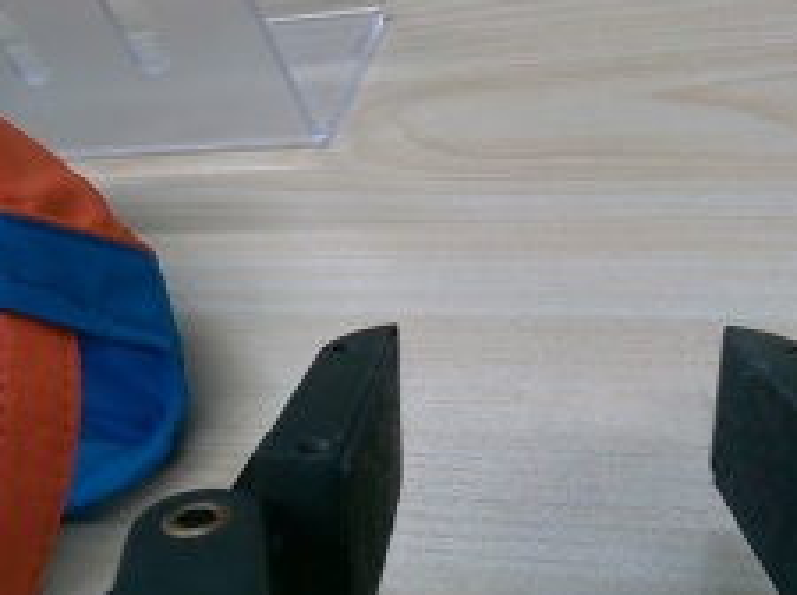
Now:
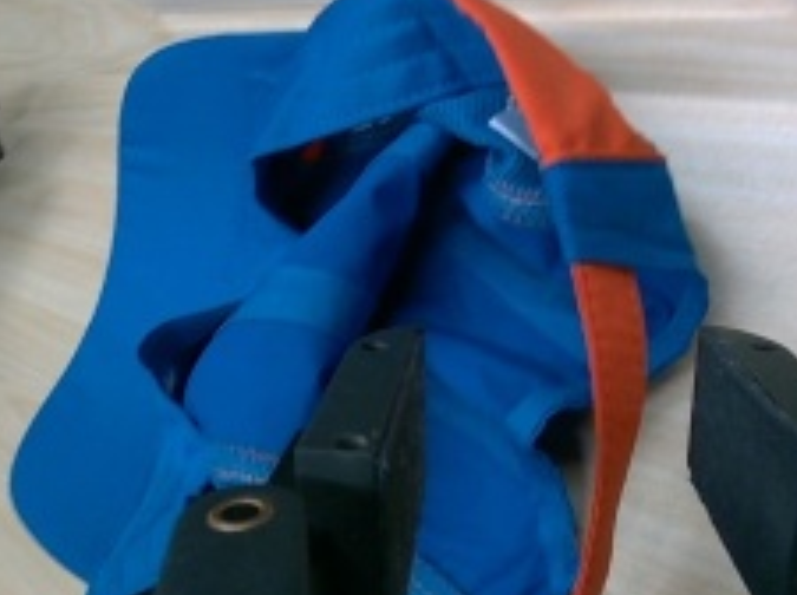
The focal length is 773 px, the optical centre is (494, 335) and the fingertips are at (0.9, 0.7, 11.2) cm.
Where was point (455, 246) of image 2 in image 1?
out of view
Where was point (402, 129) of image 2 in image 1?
out of view
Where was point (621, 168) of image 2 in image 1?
[82, 240]
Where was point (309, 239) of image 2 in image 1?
out of view
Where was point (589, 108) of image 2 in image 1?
[55, 185]
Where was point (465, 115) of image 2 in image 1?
out of view
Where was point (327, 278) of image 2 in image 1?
out of view
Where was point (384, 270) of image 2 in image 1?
out of view
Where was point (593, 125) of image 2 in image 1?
[52, 198]
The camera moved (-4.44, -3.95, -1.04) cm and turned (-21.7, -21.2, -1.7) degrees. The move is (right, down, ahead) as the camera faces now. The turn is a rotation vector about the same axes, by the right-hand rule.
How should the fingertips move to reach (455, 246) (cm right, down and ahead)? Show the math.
Match in image 1: out of view, so can't triangulate
Depth by eye ≈ 20.0 cm
Right of the camera = (x - centre x) * depth / focal length = (455 - 494) * 20.0 / 773 = -1.0 cm
Down from the camera = (y - centre y) * depth / focal length = (246 - 335) * 20.0 / 773 = -2.3 cm
From the fingertips = (right, down, depth) - fingertips = (-1.0, -2.3, 20.0) - (0.9, 0.7, 11.2) = (-1.9, -3.0, 8.8) cm
Would closing now pinch that exact spot? no
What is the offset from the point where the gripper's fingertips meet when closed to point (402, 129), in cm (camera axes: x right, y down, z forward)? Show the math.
Match in image 1: out of view, so can't triangulate
Depth by eye ≈ 19.8 cm
Right of the camera = (x - centre x) * depth / focal length = (402 - 494) * 19.8 / 773 = -2.4 cm
Down from the camera = (y - centre y) * depth / focal length = (129 - 335) * 19.8 / 773 = -5.3 cm
From the fingertips = (right, down, depth) - fingertips = (-2.4, -5.3, 19.8) - (0.9, 0.7, 11.2) = (-3.3, -6.0, 8.6) cm
Would closing now pinch that exact spot? no
